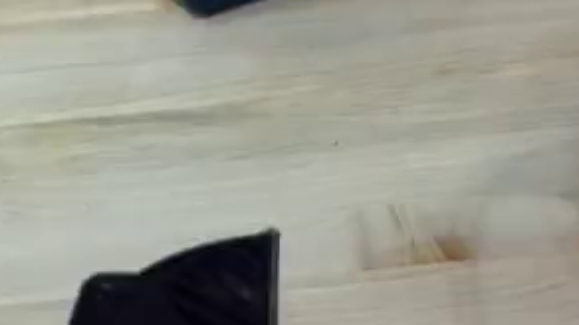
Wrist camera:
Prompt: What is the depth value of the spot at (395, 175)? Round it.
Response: Roughly 52 centimeters.

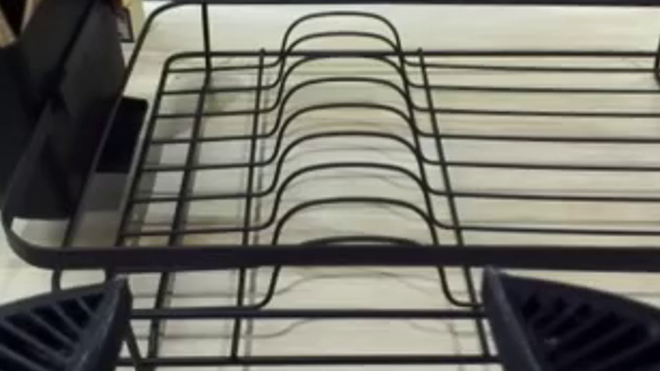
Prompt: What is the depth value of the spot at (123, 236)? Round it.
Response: Roughly 41 centimeters.

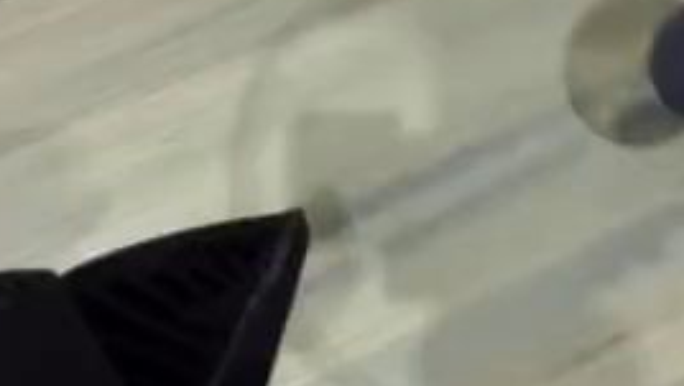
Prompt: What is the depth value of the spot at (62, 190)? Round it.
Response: Roughly 43 centimeters.

